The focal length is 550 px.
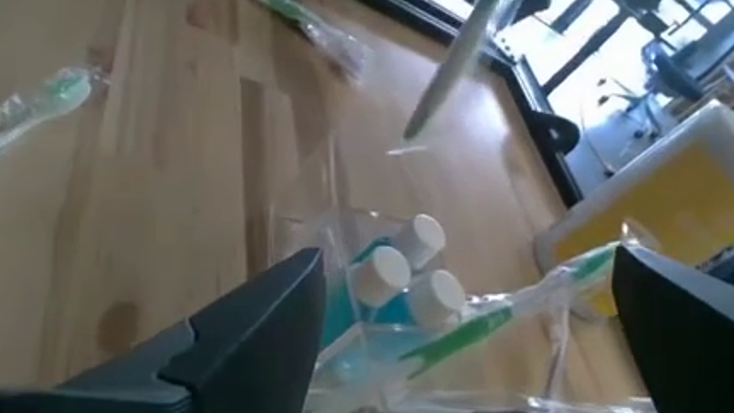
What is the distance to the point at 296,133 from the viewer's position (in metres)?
0.437

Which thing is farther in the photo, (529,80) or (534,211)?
(529,80)

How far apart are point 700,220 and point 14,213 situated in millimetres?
461

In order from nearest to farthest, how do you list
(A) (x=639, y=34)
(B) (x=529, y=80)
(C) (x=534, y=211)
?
1. (C) (x=534, y=211)
2. (B) (x=529, y=80)
3. (A) (x=639, y=34)

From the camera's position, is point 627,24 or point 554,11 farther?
point 554,11

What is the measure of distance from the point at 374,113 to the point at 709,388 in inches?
18.21

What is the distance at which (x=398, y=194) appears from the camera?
467 mm

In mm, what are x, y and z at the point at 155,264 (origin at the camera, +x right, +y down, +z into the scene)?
(-110, 30, 306)

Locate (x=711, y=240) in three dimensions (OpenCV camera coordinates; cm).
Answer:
(28.5, 2.9, 42.8)

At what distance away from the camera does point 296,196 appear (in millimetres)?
397

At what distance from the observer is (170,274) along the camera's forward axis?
0.308 m

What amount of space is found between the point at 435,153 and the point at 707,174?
242mm

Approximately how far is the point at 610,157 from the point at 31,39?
12.020 feet

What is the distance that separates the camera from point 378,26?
0.633 metres

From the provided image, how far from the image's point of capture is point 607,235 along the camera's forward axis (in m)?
0.470

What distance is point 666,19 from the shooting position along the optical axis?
2.813 meters

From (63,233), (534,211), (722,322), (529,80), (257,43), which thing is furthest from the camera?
(529,80)

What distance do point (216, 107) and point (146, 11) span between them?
0.095 m

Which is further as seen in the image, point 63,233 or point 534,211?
point 534,211

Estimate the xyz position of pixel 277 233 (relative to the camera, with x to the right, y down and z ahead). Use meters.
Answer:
(-0.056, 0.017, 0.366)

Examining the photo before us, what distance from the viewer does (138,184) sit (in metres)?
0.329

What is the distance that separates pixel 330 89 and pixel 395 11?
0.740 ft

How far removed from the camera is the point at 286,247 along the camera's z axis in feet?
1.191
